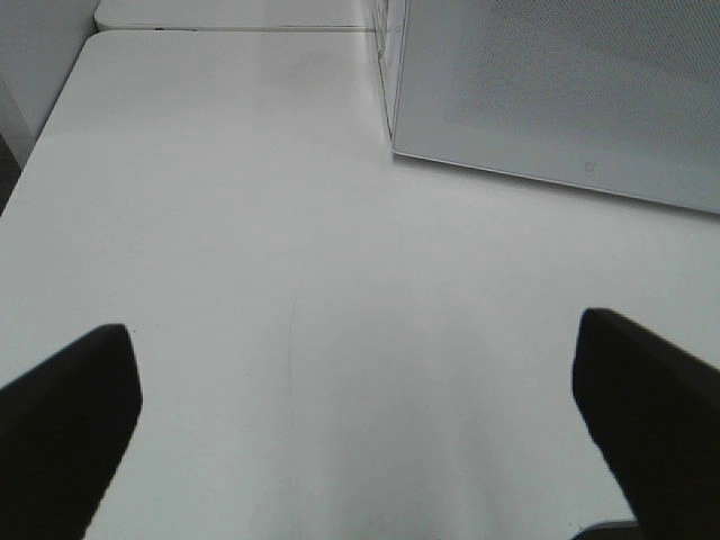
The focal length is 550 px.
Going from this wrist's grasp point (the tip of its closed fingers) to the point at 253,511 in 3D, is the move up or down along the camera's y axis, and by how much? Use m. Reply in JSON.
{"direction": "down", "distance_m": 0.128}

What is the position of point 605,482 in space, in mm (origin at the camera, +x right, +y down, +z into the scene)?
(156, 149, 353)

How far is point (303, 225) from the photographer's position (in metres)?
0.50

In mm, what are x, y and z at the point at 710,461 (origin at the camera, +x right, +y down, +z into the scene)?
(52, 32, 83)

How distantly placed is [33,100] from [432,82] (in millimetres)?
411

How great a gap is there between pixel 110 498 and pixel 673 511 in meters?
0.34

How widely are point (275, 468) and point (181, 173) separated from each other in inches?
12.03

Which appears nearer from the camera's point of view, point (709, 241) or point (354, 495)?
point (354, 495)

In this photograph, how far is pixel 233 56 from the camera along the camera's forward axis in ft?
2.25

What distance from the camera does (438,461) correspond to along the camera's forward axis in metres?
0.36

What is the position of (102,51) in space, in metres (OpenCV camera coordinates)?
(-0.314, -0.239, 0.690)

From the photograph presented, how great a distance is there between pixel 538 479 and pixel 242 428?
7.60 inches

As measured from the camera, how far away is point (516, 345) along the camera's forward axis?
1.369 feet

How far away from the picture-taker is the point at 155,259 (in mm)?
468

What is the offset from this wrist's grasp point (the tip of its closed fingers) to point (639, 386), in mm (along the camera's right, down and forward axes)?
(50, -6, -20)

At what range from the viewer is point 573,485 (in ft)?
1.15

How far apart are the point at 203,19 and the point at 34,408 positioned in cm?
75.3

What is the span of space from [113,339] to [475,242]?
1.335 ft

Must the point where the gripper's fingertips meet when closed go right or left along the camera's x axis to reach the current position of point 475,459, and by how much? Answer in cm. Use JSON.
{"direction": "right", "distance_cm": 7.6}

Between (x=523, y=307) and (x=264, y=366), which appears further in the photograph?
(x=523, y=307)

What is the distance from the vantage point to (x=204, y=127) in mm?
590

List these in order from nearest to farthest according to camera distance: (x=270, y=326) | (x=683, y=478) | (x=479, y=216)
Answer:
1. (x=683, y=478)
2. (x=270, y=326)
3. (x=479, y=216)

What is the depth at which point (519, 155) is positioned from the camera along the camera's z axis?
1.714 feet

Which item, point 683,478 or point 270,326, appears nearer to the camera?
point 683,478

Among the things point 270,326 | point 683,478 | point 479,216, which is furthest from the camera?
point 479,216

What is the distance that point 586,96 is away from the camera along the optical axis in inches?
18.43

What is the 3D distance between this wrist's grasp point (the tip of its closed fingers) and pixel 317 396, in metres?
0.28
